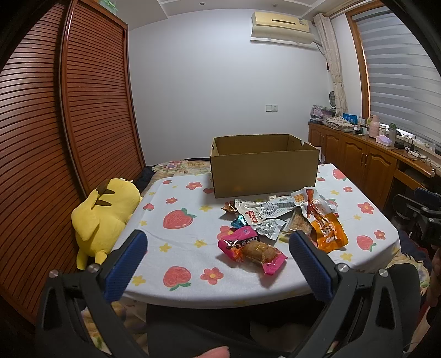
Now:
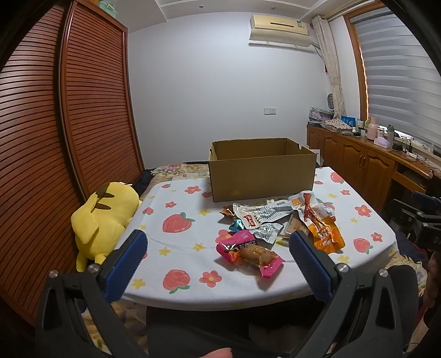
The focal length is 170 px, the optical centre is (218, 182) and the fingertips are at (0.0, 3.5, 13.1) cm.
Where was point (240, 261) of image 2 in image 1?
[242, 258]
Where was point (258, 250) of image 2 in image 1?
[261, 246]
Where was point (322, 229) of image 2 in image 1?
[326, 225]
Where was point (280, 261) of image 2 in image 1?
[283, 258]
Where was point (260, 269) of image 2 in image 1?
[262, 266]
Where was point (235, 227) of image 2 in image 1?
[237, 223]
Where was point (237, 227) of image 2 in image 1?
[239, 223]
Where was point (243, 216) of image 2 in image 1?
[245, 212]
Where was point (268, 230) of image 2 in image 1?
[271, 226]
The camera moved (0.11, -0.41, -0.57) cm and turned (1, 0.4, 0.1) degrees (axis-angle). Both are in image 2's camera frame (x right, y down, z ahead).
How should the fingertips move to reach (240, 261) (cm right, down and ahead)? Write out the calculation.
In image 1: (242, 258)
Lens distortion: small
Corrected for the turn = (242, 258) rotated by (-1, -0.4, -0.1) degrees = (241, 261)
Disparity in x = 241 - 240 = 1 px, too small to triangulate
Depth ≈ 26.3 cm
Right of the camera ≈ 3.7 cm
Down from the camera ≈ 13.4 cm
From the fingertips = (right, down, depth) - fingertips = (3.7, 13.4, 26.3) - (0.0, 3.5, 13.1) = (3.7, 9.9, 13.2) cm
Between the fingers? no
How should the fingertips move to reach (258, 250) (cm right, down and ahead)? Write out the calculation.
In image 1: (261, 246)
Lens distortion: small
Corrected for the turn = (261, 246) rotated by (-1, -0.4, -0.1) degrees = (260, 249)
Disparity in x = 260 - 258 = 2 px, too small to triangulate
Depth ≈ 25.7 cm
Right of the camera ≈ 6.6 cm
Down from the camera ≈ 11.1 cm
From the fingertips = (right, down, depth) - fingertips = (6.6, 11.1, 25.7) - (0.0, 3.5, 13.1) = (6.6, 7.6, 12.6) cm
Between the fingers? no
